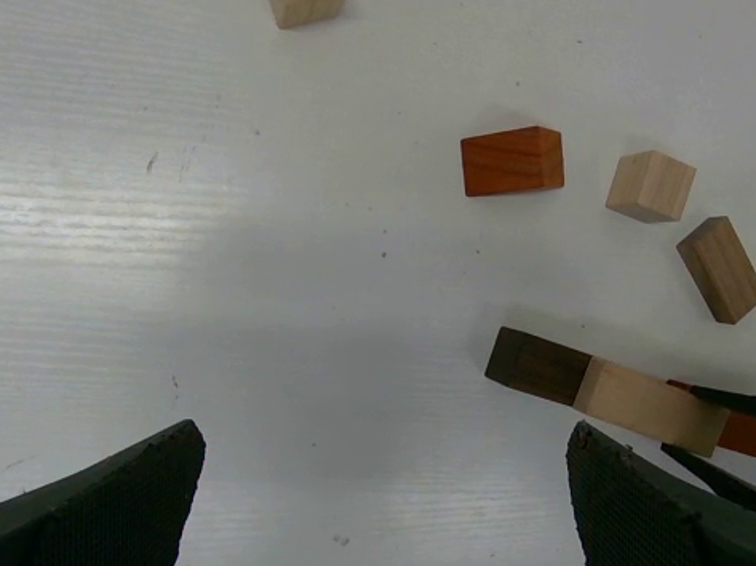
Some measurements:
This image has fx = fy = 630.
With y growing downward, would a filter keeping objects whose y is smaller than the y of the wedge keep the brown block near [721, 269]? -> No.
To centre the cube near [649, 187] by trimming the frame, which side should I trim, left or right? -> Left.
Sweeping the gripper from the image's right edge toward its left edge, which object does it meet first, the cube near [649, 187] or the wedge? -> The cube.
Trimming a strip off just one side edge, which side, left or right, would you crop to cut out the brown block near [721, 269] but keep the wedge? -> Right.
